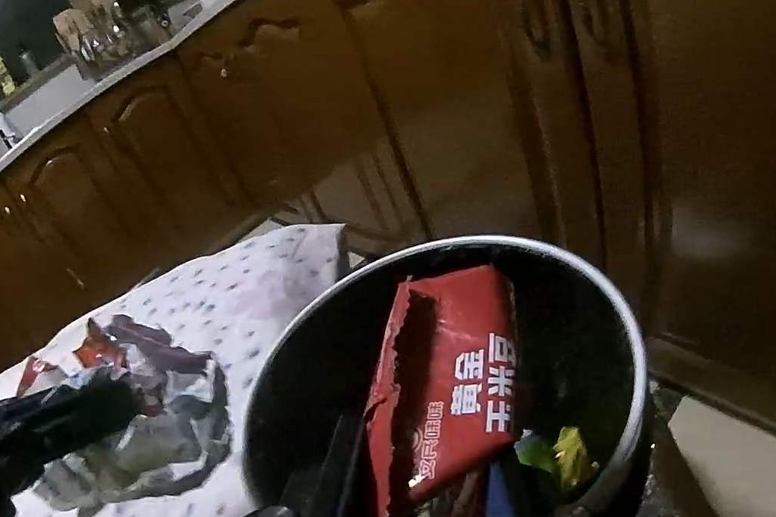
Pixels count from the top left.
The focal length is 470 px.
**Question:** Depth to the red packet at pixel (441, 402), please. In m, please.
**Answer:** I'd estimate 0.111 meters.

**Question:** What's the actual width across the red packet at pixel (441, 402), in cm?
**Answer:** Best guess: 3.6 centimeters.

